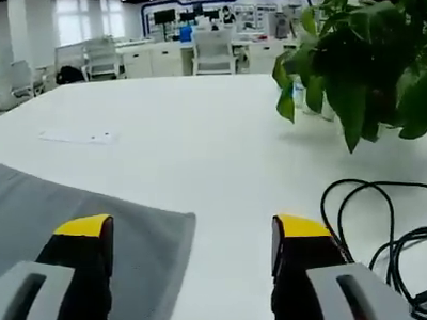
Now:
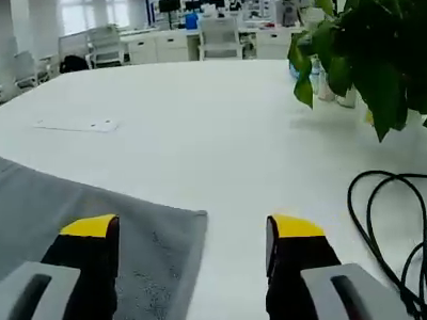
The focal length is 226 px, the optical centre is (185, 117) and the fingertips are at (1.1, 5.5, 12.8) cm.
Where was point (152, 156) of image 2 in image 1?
[147, 166]
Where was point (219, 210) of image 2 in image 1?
[207, 213]
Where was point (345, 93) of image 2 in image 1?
[320, 109]
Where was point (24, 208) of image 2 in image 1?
[32, 213]
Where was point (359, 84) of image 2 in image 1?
[333, 102]
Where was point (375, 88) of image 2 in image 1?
[348, 104]
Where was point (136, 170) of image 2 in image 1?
[133, 179]
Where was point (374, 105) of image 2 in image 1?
[346, 120]
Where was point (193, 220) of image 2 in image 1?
[182, 221]
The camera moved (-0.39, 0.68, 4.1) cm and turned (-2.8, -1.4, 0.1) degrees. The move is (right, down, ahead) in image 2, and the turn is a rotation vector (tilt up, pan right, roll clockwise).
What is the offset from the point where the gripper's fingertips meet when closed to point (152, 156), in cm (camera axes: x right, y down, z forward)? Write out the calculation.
Match in image 1: (147, 166)
Lens distortion: small
Corrected for the turn = (147, 166) rotated by (2.8, 1.4, -0.1) degrees = (153, 154)
Disparity in y = 154 - 156 = -2 px, too small to triangulate
Estimated depth ≈ 33.7 cm
Right of the camera = (x - centre x) * depth / focal length = (152 - 185) * 33.7 / 226 = -4.9 cm
Down from the camera = (y - centre y) * depth / focal length = (156 - 117) * 33.7 / 226 = 5.8 cm
Offset = (right, down, depth) - fingertips = (-4.9, 5.8, 33.7) - (1.1, 5.5, 12.8) = (-6.0, 0.3, 20.9) cm
If I closed now, would that point be between the fingertips? no
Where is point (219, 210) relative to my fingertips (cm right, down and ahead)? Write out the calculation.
Match in image 1: (207, 213)
Lens distortion: too large to triangulate
Estimated depth ≈ 22.7 cm
Right of the camera ≈ 3.7 cm
Down from the camera ≈ 10.1 cm
Offset = (right, down, depth) - fingertips = (3.7, 10.1, 22.7) - (1.1, 5.5, 12.8) = (2.6, 4.6, 9.9) cm
If I closed now, would that point be between the fingertips? no
